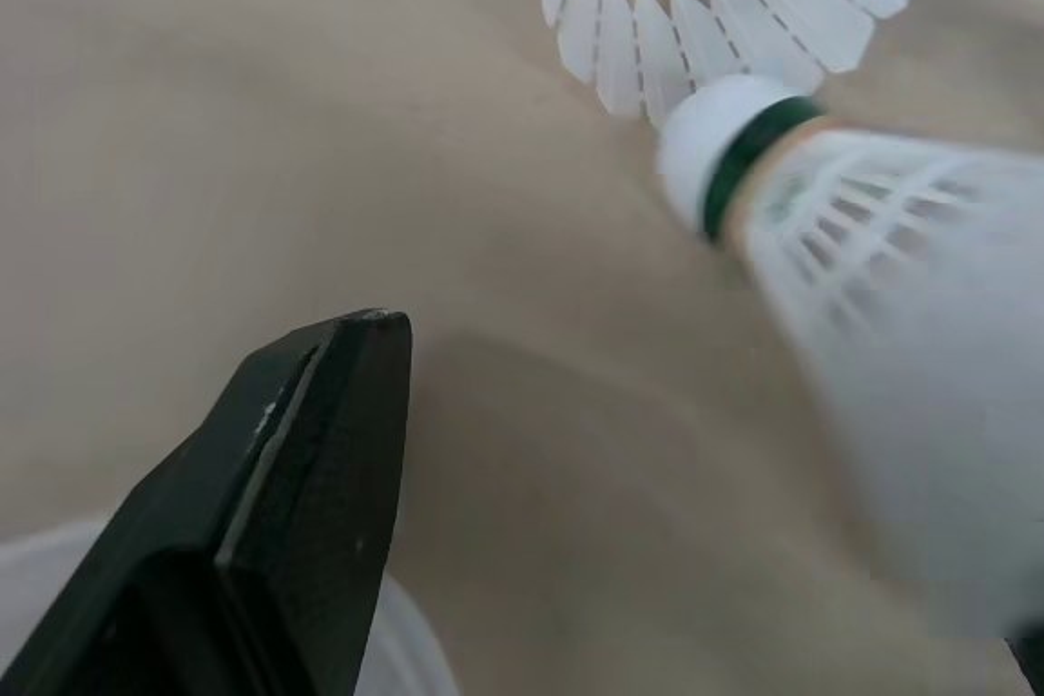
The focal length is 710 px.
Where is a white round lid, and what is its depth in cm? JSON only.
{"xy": [707, 124], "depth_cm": 9.8}
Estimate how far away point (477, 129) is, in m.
0.120
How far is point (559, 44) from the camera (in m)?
0.128
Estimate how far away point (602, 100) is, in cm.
12.3
